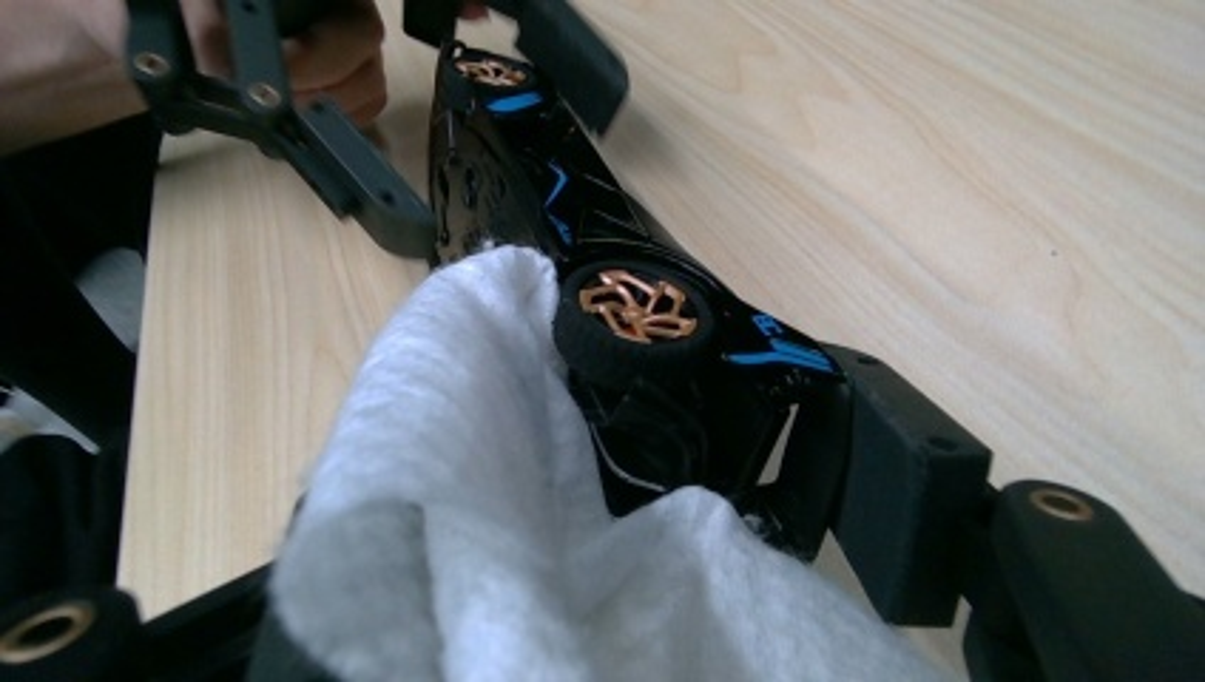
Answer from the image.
50 millimeters wide hole, the wheel located at (635, 325) pass or not Answer: yep
Give me the range from the camera to the wheel located at (635, 325). [mm] Answer: 83 millimeters
